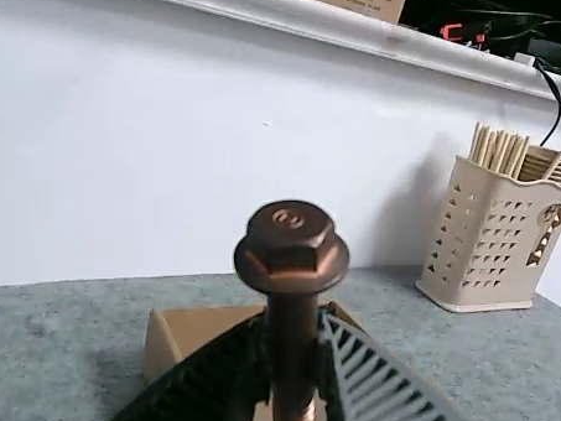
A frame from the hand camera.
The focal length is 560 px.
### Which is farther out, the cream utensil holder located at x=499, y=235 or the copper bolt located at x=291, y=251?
cream utensil holder

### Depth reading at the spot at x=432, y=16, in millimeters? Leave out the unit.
717

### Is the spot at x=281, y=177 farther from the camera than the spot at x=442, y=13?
No

